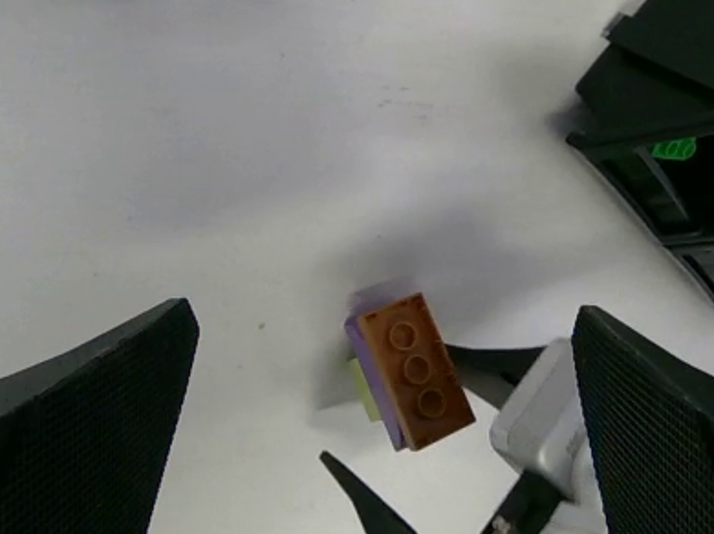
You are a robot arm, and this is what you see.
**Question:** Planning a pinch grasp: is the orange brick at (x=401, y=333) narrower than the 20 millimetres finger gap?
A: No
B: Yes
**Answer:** A

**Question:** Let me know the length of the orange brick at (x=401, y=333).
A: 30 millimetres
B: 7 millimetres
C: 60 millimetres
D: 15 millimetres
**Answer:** C

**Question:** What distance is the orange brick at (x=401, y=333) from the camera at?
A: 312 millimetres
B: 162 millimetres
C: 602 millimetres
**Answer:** A

